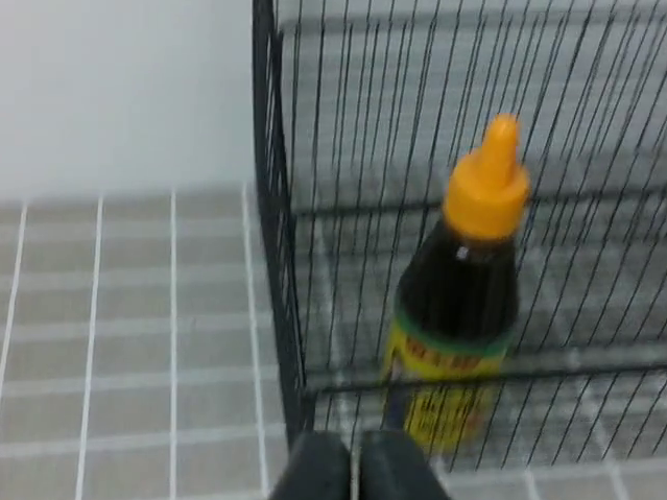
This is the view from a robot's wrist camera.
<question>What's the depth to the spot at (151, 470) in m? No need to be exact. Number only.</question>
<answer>0.49</answer>
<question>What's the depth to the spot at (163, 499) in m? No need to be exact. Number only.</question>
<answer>0.48</answer>
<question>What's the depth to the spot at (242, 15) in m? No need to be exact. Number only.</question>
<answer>0.55</answer>
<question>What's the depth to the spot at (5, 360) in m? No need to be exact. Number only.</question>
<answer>0.53</answer>
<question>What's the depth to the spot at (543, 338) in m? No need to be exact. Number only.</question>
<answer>0.55</answer>
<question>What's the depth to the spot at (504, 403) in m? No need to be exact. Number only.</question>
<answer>0.53</answer>
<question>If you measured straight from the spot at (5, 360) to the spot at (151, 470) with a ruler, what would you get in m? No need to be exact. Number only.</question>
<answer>0.11</answer>
